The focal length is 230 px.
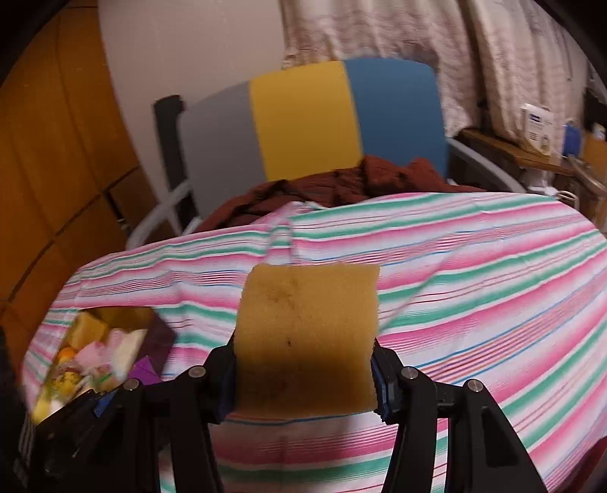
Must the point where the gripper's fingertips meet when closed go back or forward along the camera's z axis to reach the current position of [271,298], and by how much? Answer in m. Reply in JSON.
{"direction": "back", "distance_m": 0.029}

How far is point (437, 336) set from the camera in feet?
0.657

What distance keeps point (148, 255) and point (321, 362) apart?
52.7 cm

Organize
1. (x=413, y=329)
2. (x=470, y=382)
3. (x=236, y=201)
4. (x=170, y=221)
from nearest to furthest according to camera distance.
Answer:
(x=470, y=382) → (x=413, y=329) → (x=236, y=201) → (x=170, y=221)

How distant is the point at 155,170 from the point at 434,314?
1.573m

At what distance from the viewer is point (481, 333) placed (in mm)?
187

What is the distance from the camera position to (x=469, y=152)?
0.602m

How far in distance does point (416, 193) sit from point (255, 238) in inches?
11.95

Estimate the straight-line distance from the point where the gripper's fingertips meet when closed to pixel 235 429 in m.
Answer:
0.134

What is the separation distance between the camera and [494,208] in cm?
32.0

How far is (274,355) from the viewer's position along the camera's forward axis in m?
0.085

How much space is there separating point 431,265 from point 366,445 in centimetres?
22.8

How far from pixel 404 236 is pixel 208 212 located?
912 millimetres

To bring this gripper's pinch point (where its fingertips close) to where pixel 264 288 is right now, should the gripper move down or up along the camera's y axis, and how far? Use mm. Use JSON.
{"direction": "up", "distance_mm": 26}

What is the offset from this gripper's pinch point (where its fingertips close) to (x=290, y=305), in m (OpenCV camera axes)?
(-0.006, -0.019, -0.033)

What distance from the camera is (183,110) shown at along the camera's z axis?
33.99 inches

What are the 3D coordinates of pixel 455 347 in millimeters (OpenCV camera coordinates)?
(153, 83, 186)

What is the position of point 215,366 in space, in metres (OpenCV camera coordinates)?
(-0.033, 0.039, 0.079)

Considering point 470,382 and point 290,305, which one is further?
point 290,305

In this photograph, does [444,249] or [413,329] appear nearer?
[413,329]

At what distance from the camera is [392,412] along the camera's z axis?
2.41 inches

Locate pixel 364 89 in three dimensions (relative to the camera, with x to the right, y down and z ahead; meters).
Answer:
(0.230, -0.647, 0.657)

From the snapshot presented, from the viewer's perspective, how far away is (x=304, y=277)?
0.104 metres

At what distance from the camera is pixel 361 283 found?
0.333 feet

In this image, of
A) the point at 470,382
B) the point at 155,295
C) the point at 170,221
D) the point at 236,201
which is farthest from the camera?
the point at 170,221

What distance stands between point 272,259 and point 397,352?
8.44 inches

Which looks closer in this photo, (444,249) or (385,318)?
(385,318)
